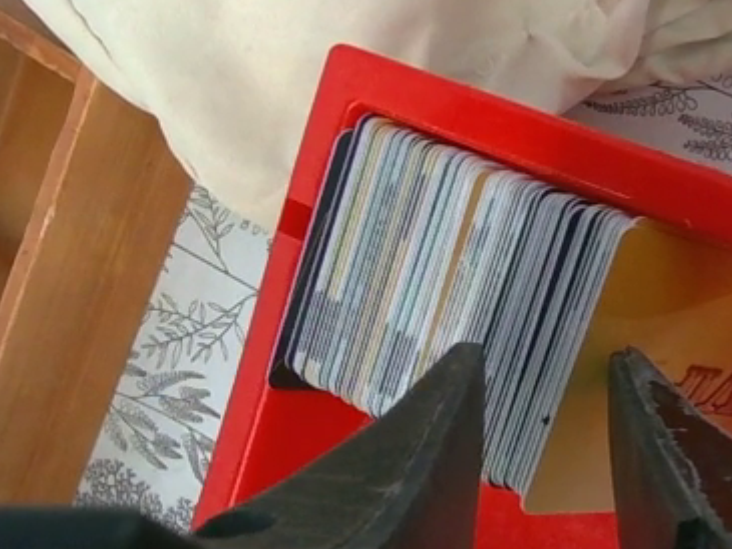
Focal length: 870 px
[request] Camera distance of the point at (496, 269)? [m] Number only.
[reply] 0.149
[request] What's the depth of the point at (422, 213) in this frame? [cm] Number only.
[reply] 15.8
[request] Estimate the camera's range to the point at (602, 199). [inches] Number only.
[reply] 5.6
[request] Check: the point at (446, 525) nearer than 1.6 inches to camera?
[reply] no
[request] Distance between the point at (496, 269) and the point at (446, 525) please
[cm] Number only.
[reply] 6.2
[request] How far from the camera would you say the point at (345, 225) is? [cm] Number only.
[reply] 16.7
